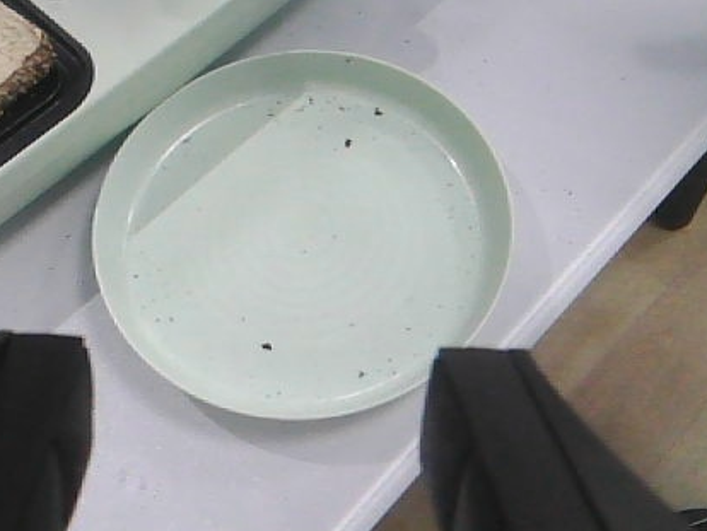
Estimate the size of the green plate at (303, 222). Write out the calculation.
Real size ≈ 18.3 cm
Opposite edges: (94, 253), (509, 218)
Apparent size = √((509 − 94)² + (253 − 218)²) = 416 px
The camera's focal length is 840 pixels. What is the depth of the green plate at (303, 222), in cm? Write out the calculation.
Depth = focal length × real size / apparent size = 840 × 18.3 / 416 = 37.0 cm
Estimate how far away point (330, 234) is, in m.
0.381
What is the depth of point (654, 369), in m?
1.092
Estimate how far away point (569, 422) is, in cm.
9.4
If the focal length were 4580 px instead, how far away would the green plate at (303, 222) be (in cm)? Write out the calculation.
Depth = focal length × real size / apparent size = 4580 × 18.3 / 416 = 201.5 cm
